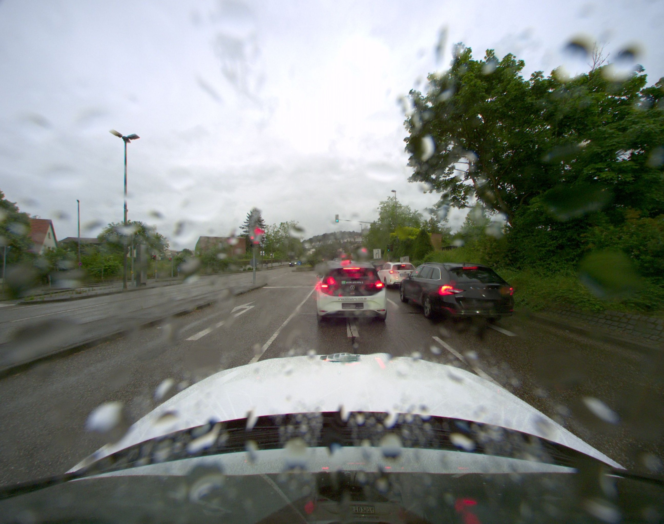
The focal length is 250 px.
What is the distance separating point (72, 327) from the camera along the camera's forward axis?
5.60m

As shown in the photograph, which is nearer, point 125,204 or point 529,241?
point 529,241

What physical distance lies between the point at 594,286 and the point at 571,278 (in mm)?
758

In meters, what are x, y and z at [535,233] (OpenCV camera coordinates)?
(7.10, -0.95, 8.88)

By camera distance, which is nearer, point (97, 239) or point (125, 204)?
point (125, 204)

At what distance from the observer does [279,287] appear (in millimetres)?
14769

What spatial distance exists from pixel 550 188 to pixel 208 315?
13.6 metres

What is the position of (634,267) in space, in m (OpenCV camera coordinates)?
(7.46, 0.17, 6.21)

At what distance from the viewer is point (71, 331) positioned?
17.1ft

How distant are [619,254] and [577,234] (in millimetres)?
2030

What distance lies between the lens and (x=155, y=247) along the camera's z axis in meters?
68.0

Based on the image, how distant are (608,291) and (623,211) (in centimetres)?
301

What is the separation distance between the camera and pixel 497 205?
12.2 meters

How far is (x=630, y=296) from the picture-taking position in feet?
18.7

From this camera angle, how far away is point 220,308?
8352mm

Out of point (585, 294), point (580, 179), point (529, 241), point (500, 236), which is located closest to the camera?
point (585, 294)

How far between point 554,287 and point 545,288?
0.29 meters

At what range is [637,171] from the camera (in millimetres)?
6914

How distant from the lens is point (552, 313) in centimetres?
651

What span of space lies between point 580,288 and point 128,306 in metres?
14.5

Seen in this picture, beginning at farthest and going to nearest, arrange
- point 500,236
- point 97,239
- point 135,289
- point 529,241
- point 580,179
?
point 97,239
point 135,289
point 500,236
point 529,241
point 580,179

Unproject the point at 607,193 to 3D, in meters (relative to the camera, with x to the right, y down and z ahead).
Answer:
(9.76, -2.39, 8.97)

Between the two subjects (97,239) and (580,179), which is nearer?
(580,179)
